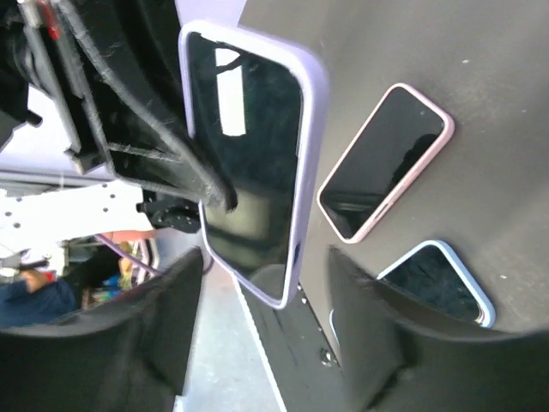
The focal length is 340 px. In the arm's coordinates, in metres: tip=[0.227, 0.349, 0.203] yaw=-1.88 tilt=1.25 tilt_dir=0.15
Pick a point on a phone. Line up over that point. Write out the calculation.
Phone: pixel (407, 129)
Where the gripper would land: (454, 256)
Gap right in the picture ≈ -0.030 m
Gap up in the picture ≈ 0.110 m
Picture right, in the arm's axes = (cos(yaw), sin(yaw)) = (cos(-1.88), sin(-1.88)) = (-0.304, -0.953)
Picture up, in the arm's axes = (-sin(yaw), cos(yaw)) = (0.953, -0.304)
Move = gap right * picture right + gap up * picture up = -0.030 * (-0.304, -0.953) + 0.110 * (0.953, -0.304) = (0.114, -0.005) m
New position = tip + move = (0.227, 0.349) + (0.114, -0.005) = (0.341, 0.344) m
Distance to move = sqrt(0.114^2 + (-0.005)^2) = 0.114 m
Lined up already (within 0.02 m)? 0.114 >= 0.02, so no
